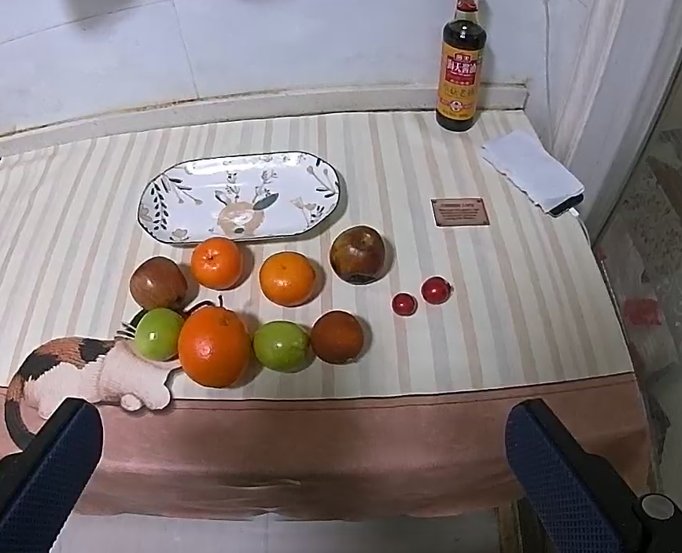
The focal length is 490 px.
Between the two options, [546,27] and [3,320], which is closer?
[3,320]

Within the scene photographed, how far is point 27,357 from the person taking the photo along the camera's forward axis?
520mm

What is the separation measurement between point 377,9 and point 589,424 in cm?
60.4

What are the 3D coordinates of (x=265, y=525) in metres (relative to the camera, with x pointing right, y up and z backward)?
(-0.178, -0.625, -1.092)

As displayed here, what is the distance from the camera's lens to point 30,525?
6.9 cm

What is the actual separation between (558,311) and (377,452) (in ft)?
0.900

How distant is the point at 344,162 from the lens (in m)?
0.693

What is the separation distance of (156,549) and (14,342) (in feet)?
2.630

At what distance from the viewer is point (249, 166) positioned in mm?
671

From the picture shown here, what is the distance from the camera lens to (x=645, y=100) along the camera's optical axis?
1.886 ft

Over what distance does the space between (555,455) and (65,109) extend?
0.870 meters

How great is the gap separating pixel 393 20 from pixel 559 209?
35.9cm

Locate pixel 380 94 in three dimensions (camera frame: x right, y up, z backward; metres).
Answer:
(0.066, 0.289, -0.739)

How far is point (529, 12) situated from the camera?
2.042 feet

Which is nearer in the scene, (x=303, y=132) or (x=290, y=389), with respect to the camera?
(x=290, y=389)

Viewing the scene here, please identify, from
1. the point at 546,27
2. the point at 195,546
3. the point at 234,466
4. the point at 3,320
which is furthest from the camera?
the point at 195,546

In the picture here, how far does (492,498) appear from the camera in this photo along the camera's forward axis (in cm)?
53.7

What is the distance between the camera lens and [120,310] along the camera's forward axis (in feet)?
1.833

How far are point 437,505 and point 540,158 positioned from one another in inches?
19.92

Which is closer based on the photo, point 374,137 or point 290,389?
point 290,389

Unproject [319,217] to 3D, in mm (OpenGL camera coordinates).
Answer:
(-27, 75, -614)

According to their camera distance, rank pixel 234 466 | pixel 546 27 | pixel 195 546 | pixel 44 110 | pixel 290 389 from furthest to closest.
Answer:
pixel 195 546
pixel 44 110
pixel 546 27
pixel 290 389
pixel 234 466

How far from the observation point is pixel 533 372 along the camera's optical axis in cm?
50.3
